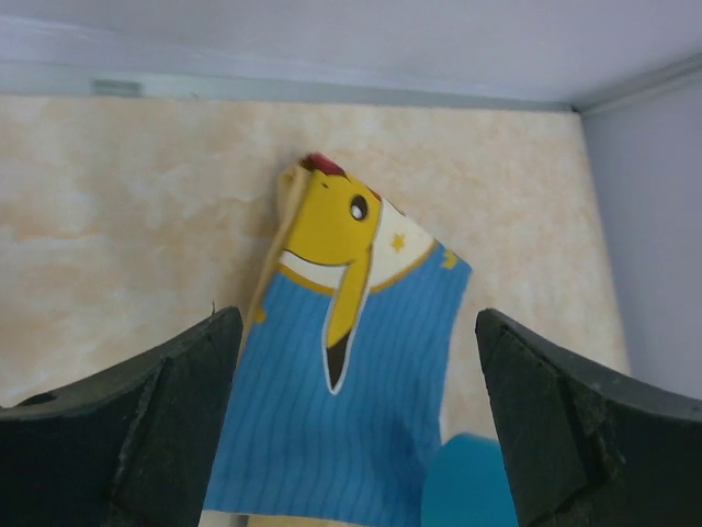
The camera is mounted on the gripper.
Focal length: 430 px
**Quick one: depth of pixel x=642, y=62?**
I'd estimate 56 cm.

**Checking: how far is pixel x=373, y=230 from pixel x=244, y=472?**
Just about 18 cm.

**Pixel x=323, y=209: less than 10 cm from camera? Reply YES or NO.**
NO

